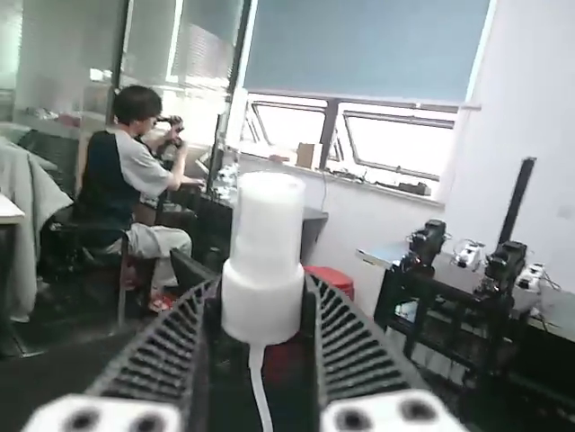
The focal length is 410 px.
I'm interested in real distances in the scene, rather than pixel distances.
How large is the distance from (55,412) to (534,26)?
93.25 inches

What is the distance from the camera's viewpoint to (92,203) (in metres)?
2.02

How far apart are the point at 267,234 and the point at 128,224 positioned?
2.19 meters

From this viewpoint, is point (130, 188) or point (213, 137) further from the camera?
point (213, 137)

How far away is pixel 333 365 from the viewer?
0.09 m

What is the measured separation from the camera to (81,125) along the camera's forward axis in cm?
289.6

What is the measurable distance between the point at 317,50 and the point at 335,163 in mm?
737

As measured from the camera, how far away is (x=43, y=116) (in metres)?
2.73

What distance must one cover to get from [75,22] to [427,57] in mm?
2269

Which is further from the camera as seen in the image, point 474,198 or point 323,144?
point 323,144

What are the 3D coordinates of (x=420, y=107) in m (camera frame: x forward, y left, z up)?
(2.289, -0.776, 0.594)

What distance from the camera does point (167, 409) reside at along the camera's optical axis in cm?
7.6

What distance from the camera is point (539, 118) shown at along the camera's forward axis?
1.90 metres

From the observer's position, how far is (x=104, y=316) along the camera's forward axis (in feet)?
6.91

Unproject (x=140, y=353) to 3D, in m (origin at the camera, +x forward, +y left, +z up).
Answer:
(0.092, 0.032, -0.031)

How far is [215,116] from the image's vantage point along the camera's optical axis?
328.0 cm

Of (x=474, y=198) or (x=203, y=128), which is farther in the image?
(x=203, y=128)
